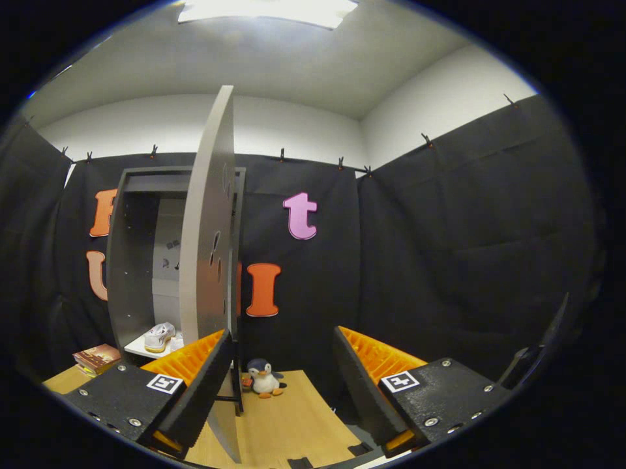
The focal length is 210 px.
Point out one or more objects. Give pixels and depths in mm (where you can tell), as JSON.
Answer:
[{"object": "white shoe", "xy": [160, 337], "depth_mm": 436}, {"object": "pale wooden floor", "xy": [280, 417]}, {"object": "grey shoe cabinet", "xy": [137, 260], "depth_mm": 520}, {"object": "toy penguin", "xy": [263, 378], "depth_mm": 620}]

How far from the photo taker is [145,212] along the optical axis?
571mm

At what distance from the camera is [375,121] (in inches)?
68.25

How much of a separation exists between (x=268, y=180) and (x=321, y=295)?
716 millimetres

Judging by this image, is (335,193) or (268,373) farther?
(335,193)

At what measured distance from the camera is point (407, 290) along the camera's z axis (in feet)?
2.717

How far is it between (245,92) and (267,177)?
4.393 feet

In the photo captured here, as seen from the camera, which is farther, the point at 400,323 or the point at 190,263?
the point at 400,323

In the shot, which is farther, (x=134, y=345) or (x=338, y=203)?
(x=338, y=203)

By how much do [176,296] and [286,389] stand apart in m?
0.653

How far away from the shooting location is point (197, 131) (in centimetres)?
127.0

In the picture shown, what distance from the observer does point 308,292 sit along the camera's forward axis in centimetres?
98.9

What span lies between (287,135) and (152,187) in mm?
1382

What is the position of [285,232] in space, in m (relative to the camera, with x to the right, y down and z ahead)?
(-0.132, -0.013, 1.017)

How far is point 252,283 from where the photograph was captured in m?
0.918

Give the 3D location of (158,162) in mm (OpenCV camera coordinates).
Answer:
(-824, -471, 879)

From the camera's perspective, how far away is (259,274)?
3.071ft

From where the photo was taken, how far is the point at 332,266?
1046 millimetres
